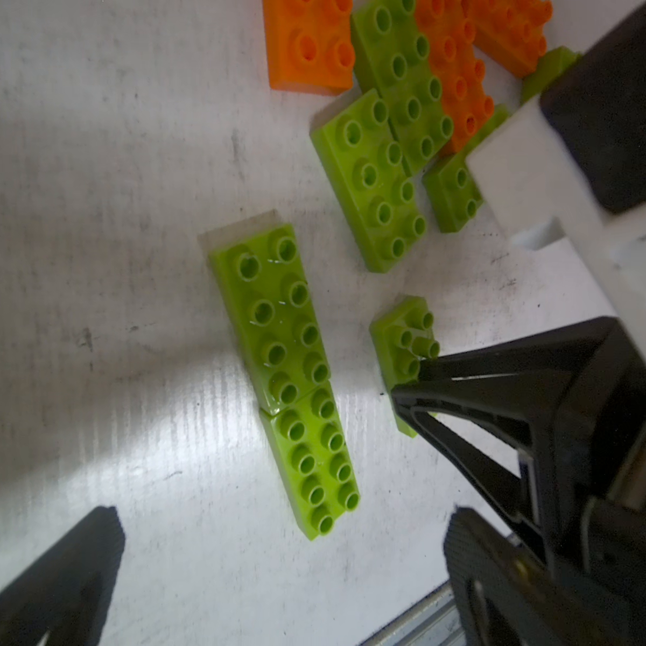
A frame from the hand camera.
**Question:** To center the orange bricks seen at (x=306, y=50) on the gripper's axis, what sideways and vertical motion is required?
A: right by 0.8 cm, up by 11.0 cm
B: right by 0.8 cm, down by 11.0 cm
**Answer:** A

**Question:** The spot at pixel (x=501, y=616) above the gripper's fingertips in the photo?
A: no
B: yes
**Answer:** A

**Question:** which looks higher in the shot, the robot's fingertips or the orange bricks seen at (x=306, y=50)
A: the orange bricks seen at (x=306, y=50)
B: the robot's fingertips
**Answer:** A

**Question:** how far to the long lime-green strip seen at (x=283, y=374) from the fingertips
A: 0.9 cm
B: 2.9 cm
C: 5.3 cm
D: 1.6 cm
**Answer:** C

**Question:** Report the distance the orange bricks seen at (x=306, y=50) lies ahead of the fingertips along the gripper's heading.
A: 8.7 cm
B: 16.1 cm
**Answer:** A

